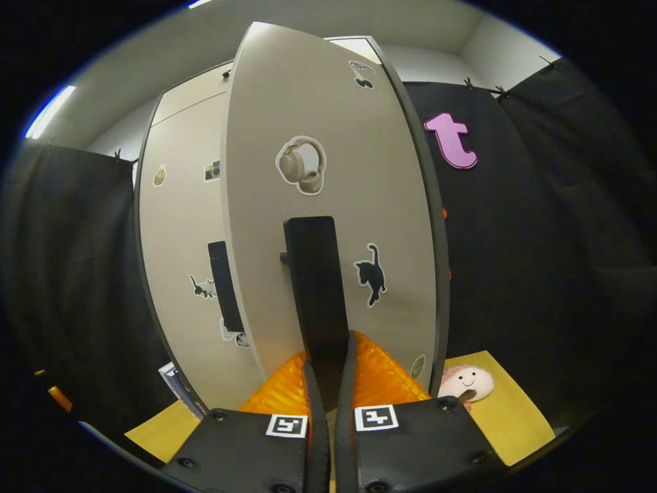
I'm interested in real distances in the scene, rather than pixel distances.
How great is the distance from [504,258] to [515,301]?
202 mm

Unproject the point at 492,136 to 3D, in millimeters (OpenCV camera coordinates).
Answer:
(650, -507, 628)

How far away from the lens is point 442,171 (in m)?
0.675

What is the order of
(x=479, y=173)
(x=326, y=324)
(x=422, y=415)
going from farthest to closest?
(x=479, y=173), (x=326, y=324), (x=422, y=415)

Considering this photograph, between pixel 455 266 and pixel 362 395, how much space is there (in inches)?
28.74

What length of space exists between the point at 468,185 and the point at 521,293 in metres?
0.506

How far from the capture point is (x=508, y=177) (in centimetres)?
62.5

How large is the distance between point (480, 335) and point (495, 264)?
0.310 metres

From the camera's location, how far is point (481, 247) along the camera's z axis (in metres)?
0.659

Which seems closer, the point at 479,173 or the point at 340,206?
the point at 340,206

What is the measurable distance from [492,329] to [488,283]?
21.2 centimetres

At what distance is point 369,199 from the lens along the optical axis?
0.532 feet

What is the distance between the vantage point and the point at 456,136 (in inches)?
25.78

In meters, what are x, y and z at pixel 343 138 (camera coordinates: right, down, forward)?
(0.012, -0.095, 0.157)

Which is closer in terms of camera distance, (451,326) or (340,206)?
(340,206)

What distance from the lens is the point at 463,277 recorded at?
2.209 feet

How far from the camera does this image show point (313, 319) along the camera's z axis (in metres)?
0.112

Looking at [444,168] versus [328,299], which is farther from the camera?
[444,168]

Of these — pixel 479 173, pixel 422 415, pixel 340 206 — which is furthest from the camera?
pixel 479 173

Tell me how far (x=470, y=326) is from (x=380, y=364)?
0.796 m

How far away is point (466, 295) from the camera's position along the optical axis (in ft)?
2.204

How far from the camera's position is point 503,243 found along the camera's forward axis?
0.639 metres

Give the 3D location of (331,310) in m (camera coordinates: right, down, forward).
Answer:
(0.002, 0.039, 0.117)
